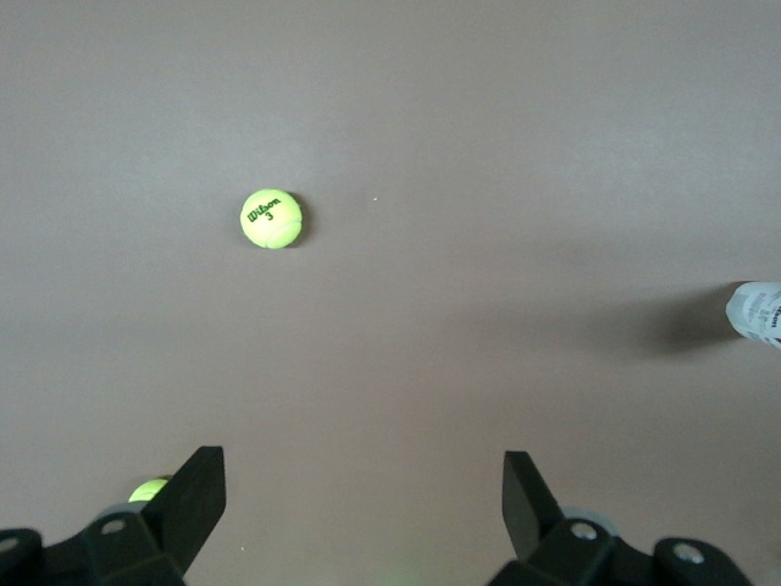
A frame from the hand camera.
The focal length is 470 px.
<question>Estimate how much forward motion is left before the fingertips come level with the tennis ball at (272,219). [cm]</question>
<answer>37.2 cm.</answer>
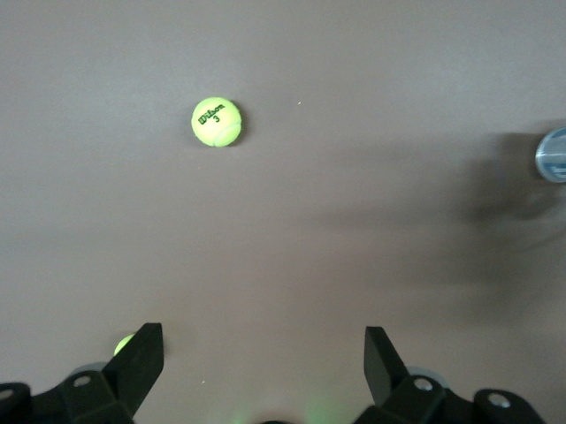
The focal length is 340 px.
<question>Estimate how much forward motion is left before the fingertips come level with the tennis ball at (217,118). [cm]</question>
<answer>31.1 cm.</answer>
